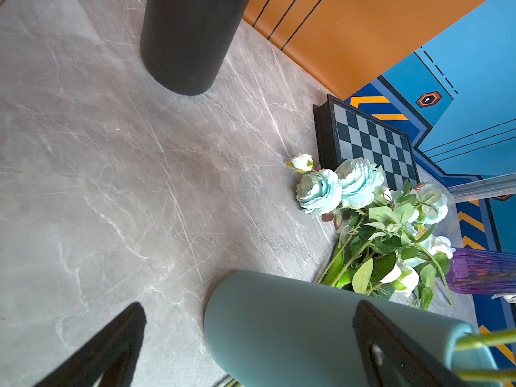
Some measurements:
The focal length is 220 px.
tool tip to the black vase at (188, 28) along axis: 0.198 m
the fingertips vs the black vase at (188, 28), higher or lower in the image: lower
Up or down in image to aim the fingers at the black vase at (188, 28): up
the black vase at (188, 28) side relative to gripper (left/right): left
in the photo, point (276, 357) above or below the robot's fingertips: below
